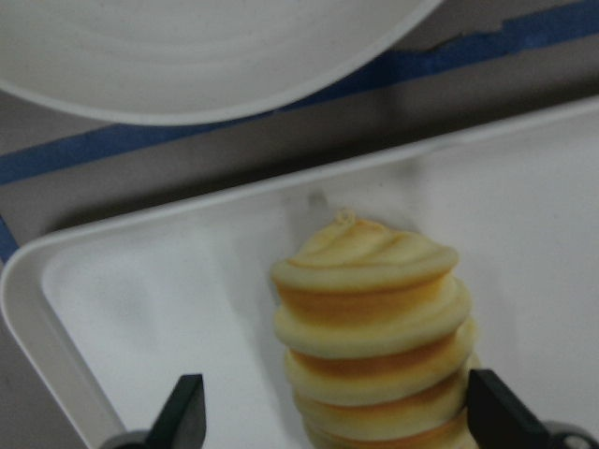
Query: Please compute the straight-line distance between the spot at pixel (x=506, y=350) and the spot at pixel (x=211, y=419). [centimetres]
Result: 13.0 cm
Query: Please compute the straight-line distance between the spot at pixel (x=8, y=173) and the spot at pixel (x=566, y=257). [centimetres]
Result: 20.0 cm
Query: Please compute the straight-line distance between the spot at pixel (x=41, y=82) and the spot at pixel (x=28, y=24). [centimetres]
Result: 2.1 cm
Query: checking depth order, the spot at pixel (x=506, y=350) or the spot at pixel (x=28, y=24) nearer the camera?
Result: The spot at pixel (x=28, y=24)
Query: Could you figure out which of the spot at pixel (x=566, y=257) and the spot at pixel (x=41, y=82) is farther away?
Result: The spot at pixel (x=566, y=257)
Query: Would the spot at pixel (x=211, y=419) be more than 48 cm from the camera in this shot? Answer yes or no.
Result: No
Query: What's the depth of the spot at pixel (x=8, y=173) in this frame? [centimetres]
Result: 15.5 cm
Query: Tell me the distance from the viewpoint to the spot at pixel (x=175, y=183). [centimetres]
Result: 15.2 cm
